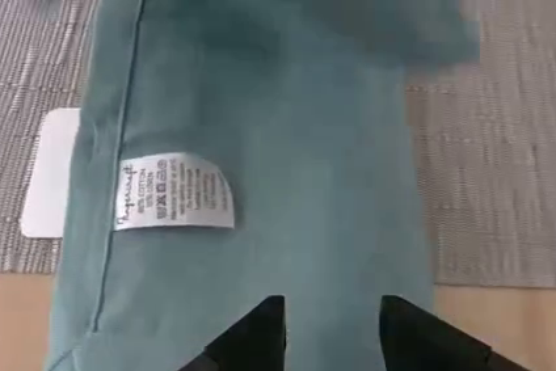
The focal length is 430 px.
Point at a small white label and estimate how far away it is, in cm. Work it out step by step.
Position in the image: (173, 192)
Edge pixels: (117, 192), (230, 190)
Apparent size = √((230 − 117)² + (192 − 190)²) = 113 px
Actual size ≈ 3.8 cm
Depth = focal length × actual size ÷ apparent size = 430 × 3.8 ÷ 113 = 14.5 cm
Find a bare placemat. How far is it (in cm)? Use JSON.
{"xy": [551, 195], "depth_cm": 17.3}
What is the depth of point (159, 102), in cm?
15.5
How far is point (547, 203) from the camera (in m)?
0.172
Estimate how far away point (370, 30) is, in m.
0.189
